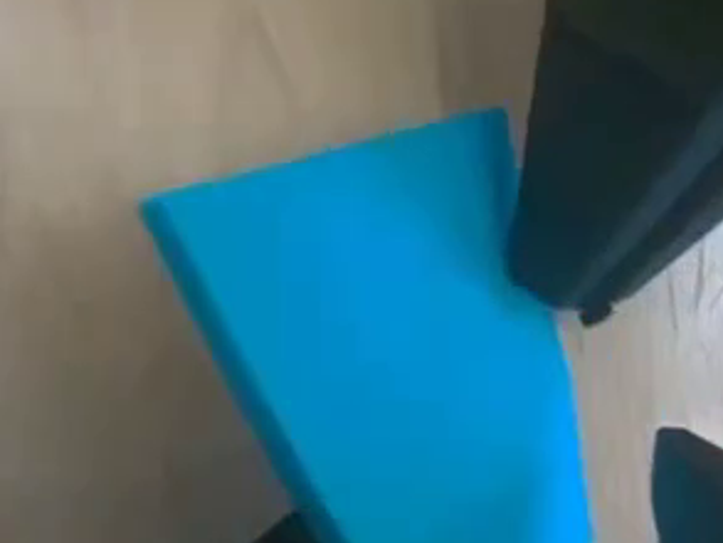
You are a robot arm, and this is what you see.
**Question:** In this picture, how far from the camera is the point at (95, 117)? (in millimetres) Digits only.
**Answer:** 92

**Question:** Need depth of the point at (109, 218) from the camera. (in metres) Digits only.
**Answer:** 0.092

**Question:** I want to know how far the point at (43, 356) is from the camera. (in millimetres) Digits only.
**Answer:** 88

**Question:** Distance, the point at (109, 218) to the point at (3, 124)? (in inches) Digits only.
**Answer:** 0.5

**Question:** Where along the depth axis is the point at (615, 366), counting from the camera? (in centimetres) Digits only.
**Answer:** 14.0

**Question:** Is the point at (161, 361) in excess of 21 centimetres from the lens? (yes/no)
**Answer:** No

